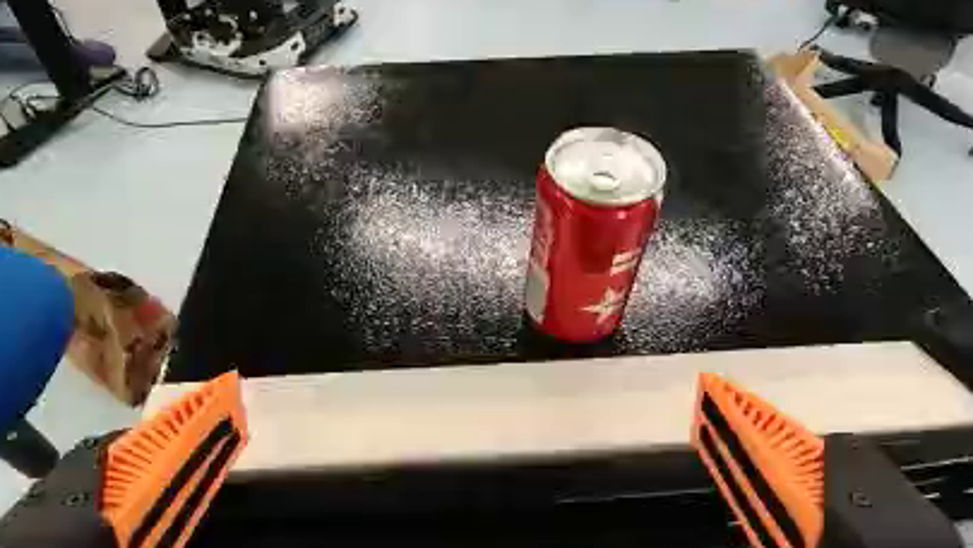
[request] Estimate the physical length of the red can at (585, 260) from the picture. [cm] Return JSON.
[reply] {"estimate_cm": 11.2}
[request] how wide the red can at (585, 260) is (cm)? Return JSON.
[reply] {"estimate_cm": 5.3}
